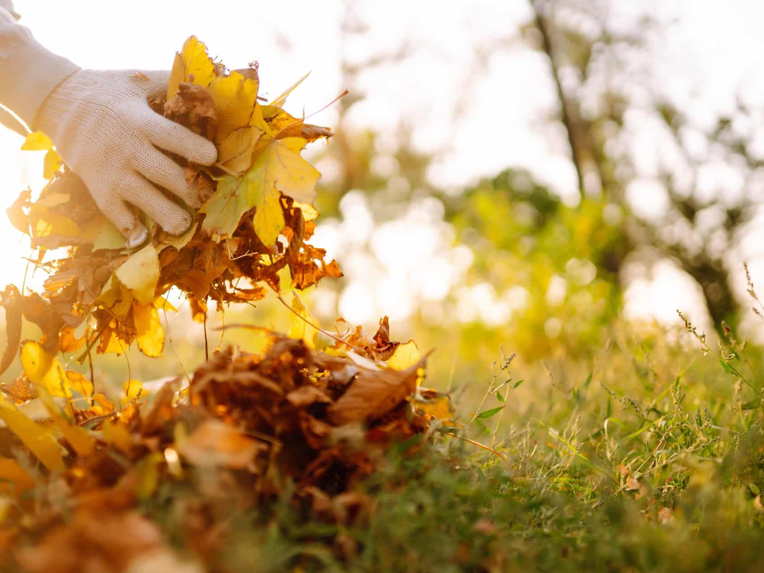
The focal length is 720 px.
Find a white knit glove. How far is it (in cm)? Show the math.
Location: (123, 145)
Endpoints: (69, 77), (187, 227)
Apparent size = √((187 − 69)² + (227 − 77)²) = 191 px
Physical size ≈ 17.6 cm
Distance = focal length × physical size / apparent size = 720 × 17.6 / 191 = 66.3 cm
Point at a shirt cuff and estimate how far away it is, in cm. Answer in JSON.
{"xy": [27, 78], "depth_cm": 71.1}
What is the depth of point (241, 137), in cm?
63.7
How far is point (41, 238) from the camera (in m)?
0.656
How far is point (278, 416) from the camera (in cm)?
49.3
